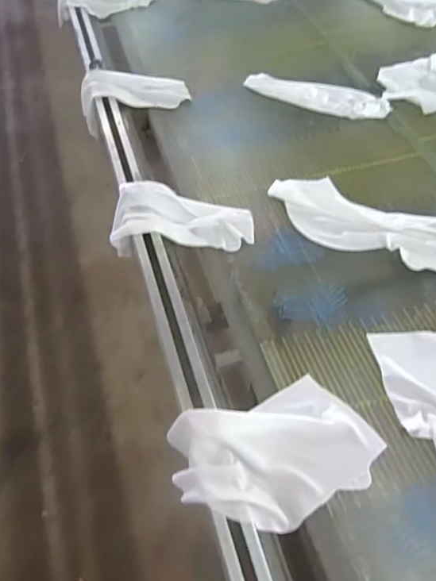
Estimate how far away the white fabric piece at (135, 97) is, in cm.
128.1
